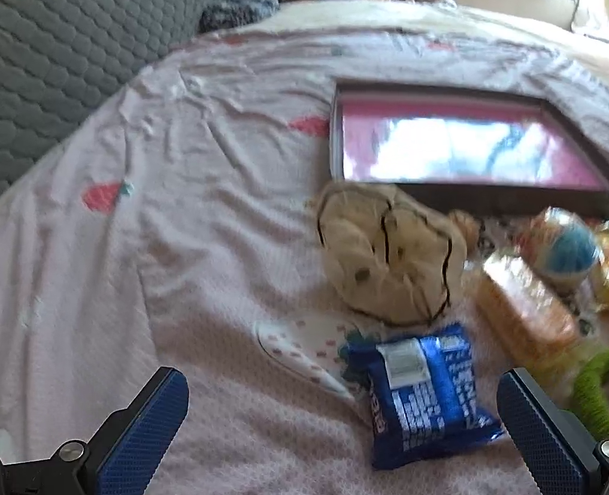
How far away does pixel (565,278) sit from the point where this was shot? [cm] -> It's roughly 20.4 cm from the lens.
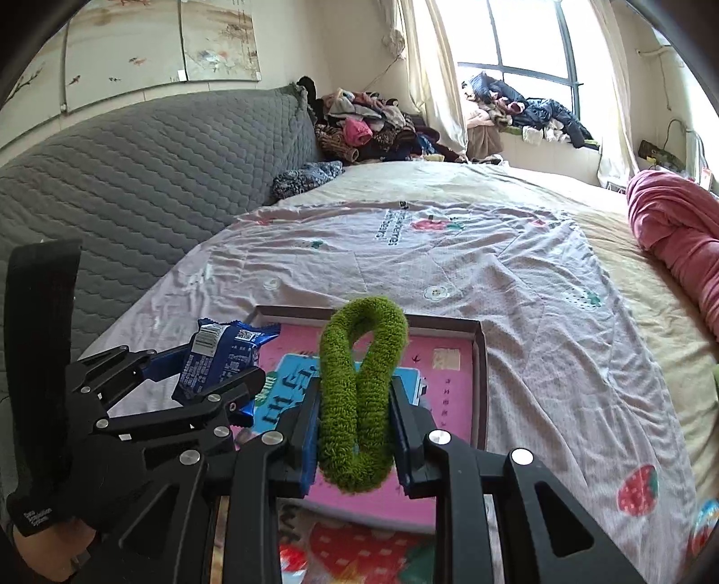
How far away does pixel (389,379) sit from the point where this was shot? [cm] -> It's roughly 11.2 cm from the lens.
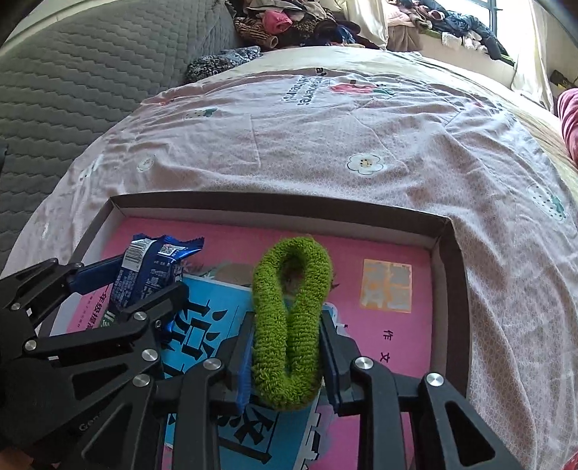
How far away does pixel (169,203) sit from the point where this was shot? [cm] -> It's roughly 18.8 cm from the lens.
